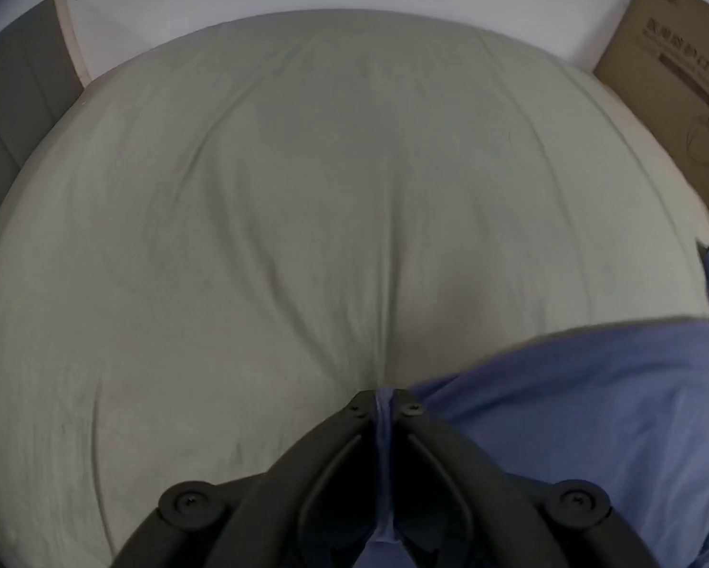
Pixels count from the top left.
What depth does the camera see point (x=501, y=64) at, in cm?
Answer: Somewhere near 27.3 centimetres.
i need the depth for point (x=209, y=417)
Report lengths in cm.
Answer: The camera is 9.3 centimetres from point (x=209, y=417).
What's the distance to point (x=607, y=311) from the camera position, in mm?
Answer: Maybe 113 millimetres.
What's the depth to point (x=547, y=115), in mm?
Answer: 208 millimetres.
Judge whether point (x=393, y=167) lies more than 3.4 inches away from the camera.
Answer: Yes.
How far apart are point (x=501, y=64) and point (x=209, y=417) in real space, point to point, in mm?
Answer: That's roughly 499 millimetres.
